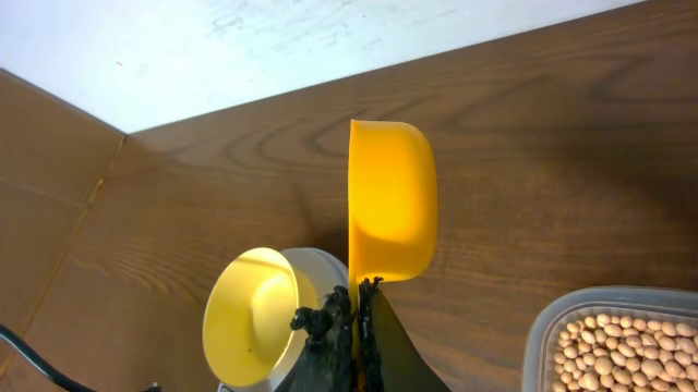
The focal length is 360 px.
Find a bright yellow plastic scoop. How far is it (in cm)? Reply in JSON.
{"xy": [394, 206], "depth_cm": 10.0}
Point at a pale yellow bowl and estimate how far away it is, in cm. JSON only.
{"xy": [263, 289], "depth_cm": 36.9}
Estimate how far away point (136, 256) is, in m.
0.646
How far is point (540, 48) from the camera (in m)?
0.357
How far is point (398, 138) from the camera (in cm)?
10.8
